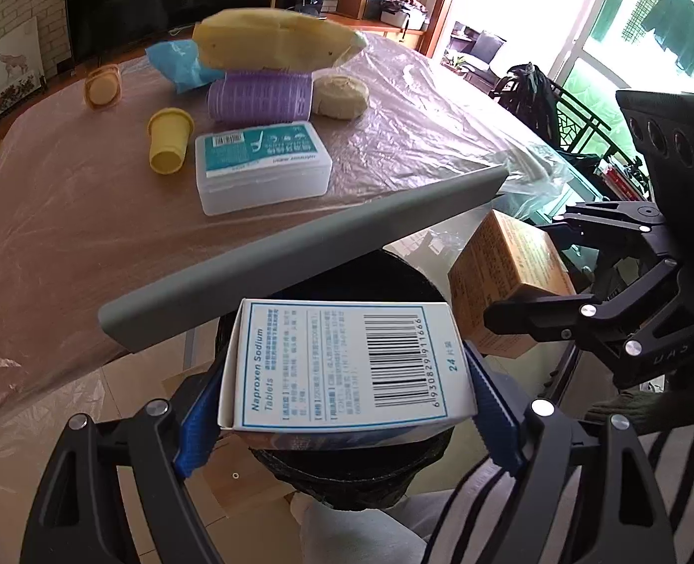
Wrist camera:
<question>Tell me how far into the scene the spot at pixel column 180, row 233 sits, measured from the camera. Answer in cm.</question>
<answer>15.1 cm</answer>
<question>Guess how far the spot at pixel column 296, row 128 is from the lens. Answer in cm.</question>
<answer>17.8 cm</answer>
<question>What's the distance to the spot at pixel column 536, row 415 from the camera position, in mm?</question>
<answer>65 mm</answer>
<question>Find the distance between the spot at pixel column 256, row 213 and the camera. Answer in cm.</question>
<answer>16.7 cm</answer>
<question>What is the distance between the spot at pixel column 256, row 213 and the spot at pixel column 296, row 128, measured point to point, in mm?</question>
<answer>64 mm</answer>
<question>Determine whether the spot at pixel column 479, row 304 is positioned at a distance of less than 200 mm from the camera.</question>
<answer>yes</answer>
